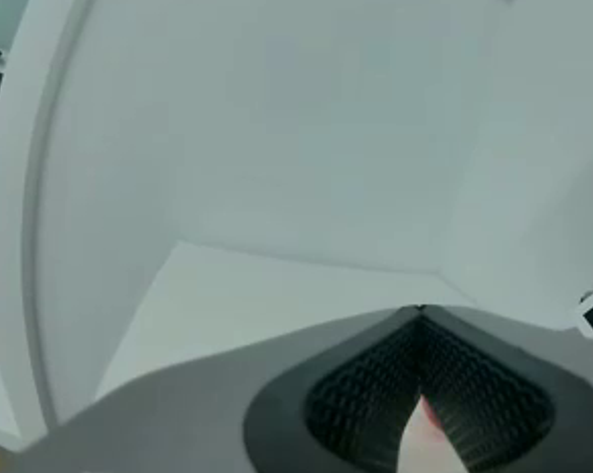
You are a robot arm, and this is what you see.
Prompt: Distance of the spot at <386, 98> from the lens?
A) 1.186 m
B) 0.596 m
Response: B)

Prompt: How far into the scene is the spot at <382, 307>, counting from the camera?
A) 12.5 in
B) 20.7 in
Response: B)

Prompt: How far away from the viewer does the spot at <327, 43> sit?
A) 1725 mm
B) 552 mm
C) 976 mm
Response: B)

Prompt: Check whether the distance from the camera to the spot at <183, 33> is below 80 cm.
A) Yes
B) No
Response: A)

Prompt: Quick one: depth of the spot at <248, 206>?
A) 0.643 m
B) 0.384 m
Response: A)

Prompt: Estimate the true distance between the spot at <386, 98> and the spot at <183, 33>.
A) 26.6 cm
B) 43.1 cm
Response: B)

